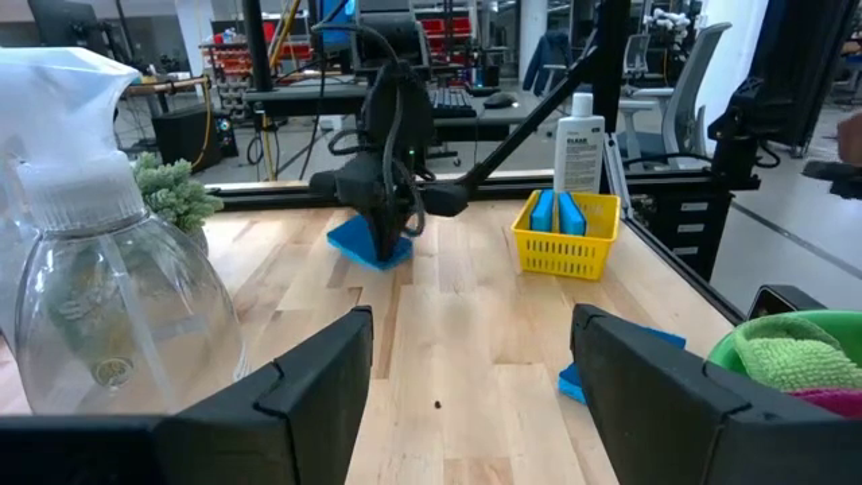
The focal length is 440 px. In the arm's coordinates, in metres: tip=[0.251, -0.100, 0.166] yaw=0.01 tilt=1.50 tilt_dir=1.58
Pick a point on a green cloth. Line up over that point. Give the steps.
Green cloth: pixel (795, 359)
Going straight down, the gripper lands: below the image
Gap right in the image ≈ 0.112 m
Gap up in the image ≈ 0.026 m
Image right, in the arm's axes = (cos(yaw), sin(yaw)) = (cos(0.01), sin(0.01)) = (1.000, 0.010)
Image up, in the arm's axes = (-sin(yaw), cos(yaw)) = (-0.010, 1.000)
Move = gap right · image right + gap up · image up = 0.112 · (1.000, 0.010) + 0.026 · (-0.010, 1.000) = (0.112, 0.027) m
Goal = tip + move = (0.251, -0.100) + (0.112, 0.027) = (0.363, -0.073) m
Length of the move = √(0.112² + 0.027²) = 0.115 m
Lined up to begin with (within 0.02 m)? 0.115 ≥ 0.02, so no
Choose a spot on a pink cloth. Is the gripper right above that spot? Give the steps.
Pink cloth: pixel (837, 399)
Going straight down, the gripper lands: below the image
Gap right in the image ≈ 0.117 m
Gap up in the image ≈ 0.013 m
Image right, in the arm's axes = (cos(yaw), sin(yaw)) = (cos(0.01), sin(0.01)) = (1.000, 0.010)
Image up, in the arm's axes = (-sin(yaw), cos(yaw)) = (-0.010, 1.000)
Move = gap right · image right + gap up · image up = 0.117 · (1.000, 0.010) + 0.013 · (-0.010, 1.000) = (0.117, 0.014) m
Goal = tip + move = (0.251, -0.100) + (0.117, 0.014) = (0.368, -0.086) m
Length of the move = √(0.117² + 0.014²) = 0.118 m
Lined up (within 0.02 m)? 0.118 ≥ 0.02, so no
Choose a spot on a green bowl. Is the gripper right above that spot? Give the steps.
Green bowl: pixel (839, 322)
Going straight down, the gripper lands: below the image
Gap right in the image ≈ 0.170 m
Gap up in the image ≈ 0.069 m
Image right, in the arm's axes = (cos(yaw), sin(yaw)) = (cos(0.01), sin(0.01)) = (1.000, 0.010)
Image up, in the arm's axes = (-sin(yaw), cos(yaw)) = (-0.010, 1.000)
Move = gap right · image right + gap up · image up = 0.170 · (1.000, 0.010) + 0.069 · (-0.010, 1.000) = (0.169, 0.071) m
Goal = tip + move = (0.251, -0.100) + (0.169, 0.071) = (0.420, -0.029) m
Length of the move = √(0.169² + 0.071²) = 0.183 m
Lined up (within 0.02 m)? 0.183 ≥ 0.02, so no
